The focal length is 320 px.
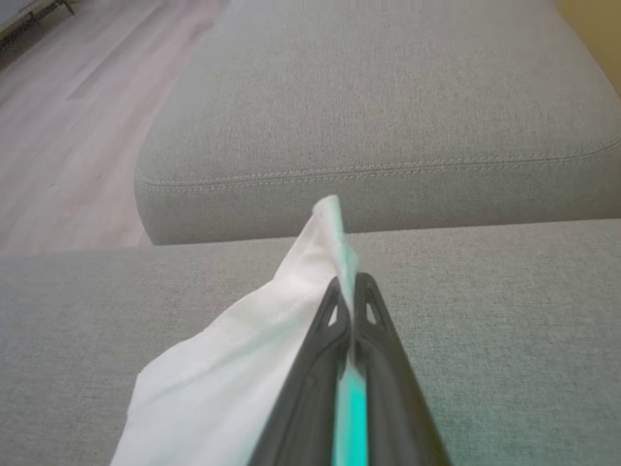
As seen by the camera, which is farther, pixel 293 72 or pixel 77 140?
pixel 77 140

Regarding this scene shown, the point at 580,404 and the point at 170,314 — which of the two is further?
the point at 170,314

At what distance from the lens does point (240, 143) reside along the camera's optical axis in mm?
336

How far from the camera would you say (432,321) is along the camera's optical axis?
0.15 meters

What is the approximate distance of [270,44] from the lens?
1.376 ft

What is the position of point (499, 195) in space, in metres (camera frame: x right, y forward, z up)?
(0.166, 0.266, 0.033)

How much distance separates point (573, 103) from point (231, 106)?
1.103 ft

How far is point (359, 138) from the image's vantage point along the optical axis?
0.30 meters

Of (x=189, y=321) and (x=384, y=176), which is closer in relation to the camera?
(x=189, y=321)

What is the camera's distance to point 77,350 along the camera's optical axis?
19.2 cm

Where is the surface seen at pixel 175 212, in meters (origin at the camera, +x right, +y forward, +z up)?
(-0.136, 0.345, 0.020)

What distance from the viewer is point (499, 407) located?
0.12 meters

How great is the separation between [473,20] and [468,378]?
0.39 meters

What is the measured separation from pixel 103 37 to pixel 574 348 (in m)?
2.43

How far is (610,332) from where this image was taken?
4.96 inches

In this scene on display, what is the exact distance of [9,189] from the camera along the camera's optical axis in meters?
1.15

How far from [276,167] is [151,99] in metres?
1.19

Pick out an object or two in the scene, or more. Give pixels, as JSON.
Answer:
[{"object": "white sleeve", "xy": [238, 375]}]
